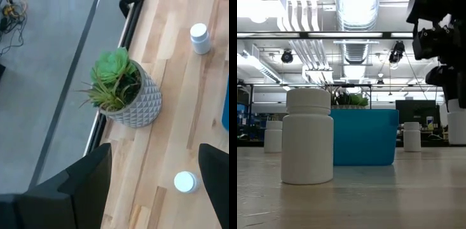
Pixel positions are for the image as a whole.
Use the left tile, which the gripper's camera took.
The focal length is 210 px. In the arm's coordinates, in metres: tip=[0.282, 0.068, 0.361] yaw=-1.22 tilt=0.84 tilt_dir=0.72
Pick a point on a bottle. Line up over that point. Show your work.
Bottle: at (186, 182)
Where the gripper would land: (210, 192)
Offset right in the image ≈ -0.036 m
Offset up in the image ≈ 0.015 m
Image right, in the arm's axes = (cos(yaw), sin(yaw)) = (cos(-1.22), sin(-1.22)) = (0.344, -0.939)
Image up, in the arm's axes = (-sin(yaw), cos(yaw)) = (0.939, 0.344)
Move = offset right * image right + offset up * image up = -0.036 * (0.344, -0.939) + 0.015 * (0.939, 0.344) = (0.002, 0.039) m
Target = tip + move = (0.282, 0.068) + (0.002, 0.039) = (0.284, 0.107) m
Distance to move = sqrt(0.002^2 + 0.039^2) = 0.039 m
Lined up already (within 0.02 m)? 0.039 >= 0.02, so no
